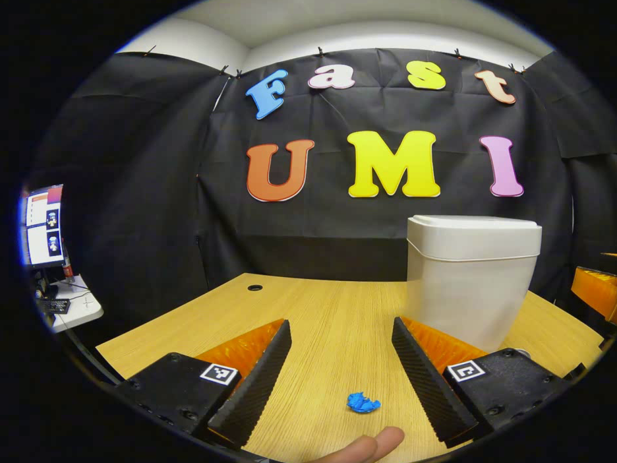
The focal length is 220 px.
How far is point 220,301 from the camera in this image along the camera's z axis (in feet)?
1.834

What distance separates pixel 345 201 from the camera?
28.32 inches

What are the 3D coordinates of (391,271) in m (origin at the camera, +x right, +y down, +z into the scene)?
(0.274, 0.152, 0.654)

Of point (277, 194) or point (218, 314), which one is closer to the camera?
point (218, 314)

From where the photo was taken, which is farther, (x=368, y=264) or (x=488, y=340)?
(x=368, y=264)

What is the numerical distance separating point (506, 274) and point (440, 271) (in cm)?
9.9

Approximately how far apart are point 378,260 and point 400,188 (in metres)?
0.299

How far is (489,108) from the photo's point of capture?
1.646ft

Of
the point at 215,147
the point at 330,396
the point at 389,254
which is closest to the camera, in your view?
the point at 330,396

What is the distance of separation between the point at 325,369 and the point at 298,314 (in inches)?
8.24

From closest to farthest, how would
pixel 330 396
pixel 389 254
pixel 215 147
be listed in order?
pixel 330 396, pixel 389 254, pixel 215 147

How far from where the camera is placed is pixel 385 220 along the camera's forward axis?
2.243 ft

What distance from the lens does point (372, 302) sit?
0.532 metres

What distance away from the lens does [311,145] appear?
0.760m

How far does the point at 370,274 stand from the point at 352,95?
2.756 feet

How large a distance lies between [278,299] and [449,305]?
474mm

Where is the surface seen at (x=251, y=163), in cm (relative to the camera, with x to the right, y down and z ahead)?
(-24.4, -31.7, 81.3)

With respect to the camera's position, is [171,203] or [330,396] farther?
[171,203]

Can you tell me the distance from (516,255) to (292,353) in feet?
1.355

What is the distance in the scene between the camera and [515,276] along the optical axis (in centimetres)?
16.6

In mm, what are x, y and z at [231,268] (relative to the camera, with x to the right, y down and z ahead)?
(-338, 178, 863)

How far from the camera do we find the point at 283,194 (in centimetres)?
78.3

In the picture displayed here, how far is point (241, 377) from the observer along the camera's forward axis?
7.4cm
